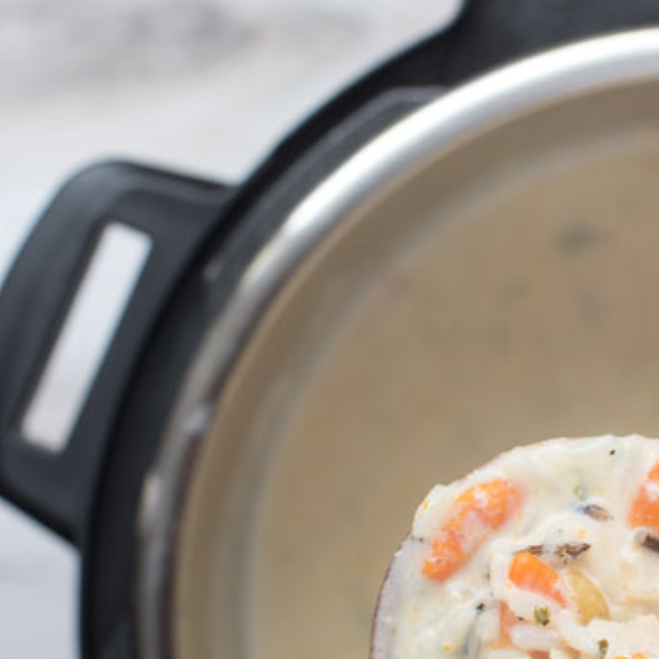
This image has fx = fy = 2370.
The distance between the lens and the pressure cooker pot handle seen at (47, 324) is 43.8 centimeters.
